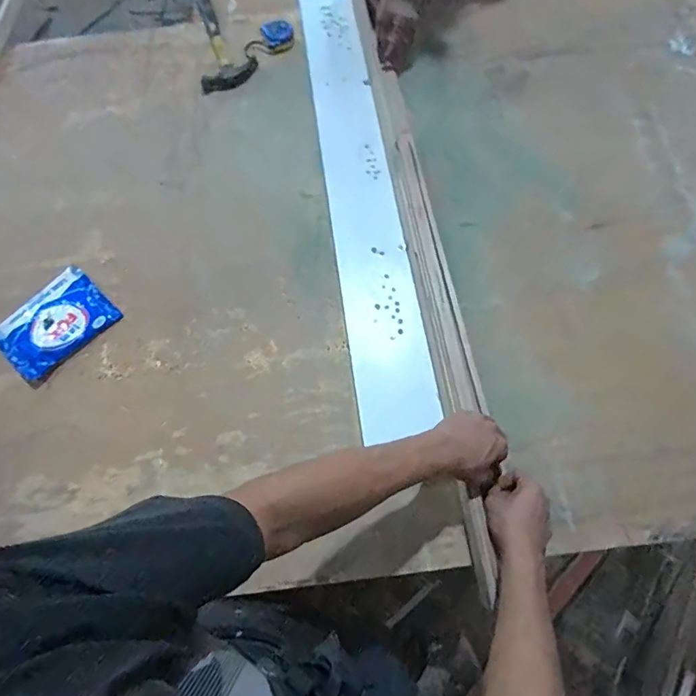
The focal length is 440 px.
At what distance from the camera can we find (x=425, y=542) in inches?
23.66

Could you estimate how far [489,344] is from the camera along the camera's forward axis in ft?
2.31

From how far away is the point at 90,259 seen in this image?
81.3 cm

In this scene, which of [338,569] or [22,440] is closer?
[338,569]

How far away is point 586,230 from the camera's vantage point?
77.4cm

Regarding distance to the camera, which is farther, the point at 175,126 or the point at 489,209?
the point at 175,126

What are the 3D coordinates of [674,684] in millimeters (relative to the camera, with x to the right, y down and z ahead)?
(859, 886, 1169)

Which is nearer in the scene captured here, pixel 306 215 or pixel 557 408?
pixel 557 408

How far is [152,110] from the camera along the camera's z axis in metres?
1.02

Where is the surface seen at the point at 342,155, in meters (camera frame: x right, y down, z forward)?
(-0.010, -0.371, 0.836)

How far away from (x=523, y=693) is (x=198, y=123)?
1.01m

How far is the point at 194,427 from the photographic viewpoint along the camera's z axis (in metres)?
0.68

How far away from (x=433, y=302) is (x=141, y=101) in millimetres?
840

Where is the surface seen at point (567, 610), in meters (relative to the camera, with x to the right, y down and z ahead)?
(0.619, 0.738, 1.245)

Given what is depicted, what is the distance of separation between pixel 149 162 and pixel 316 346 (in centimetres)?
73.6

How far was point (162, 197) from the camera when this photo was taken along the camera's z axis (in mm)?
833

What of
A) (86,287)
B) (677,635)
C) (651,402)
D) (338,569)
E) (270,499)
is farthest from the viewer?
(677,635)

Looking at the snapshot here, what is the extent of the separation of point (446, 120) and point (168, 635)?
90.8cm

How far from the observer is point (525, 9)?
1.01 meters

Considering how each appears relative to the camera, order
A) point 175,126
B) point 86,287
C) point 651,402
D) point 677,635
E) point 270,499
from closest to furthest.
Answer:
point 270,499
point 651,402
point 86,287
point 175,126
point 677,635

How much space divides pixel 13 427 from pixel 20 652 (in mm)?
629

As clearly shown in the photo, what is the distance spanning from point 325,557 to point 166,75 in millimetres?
1060

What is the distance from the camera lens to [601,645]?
1.21m
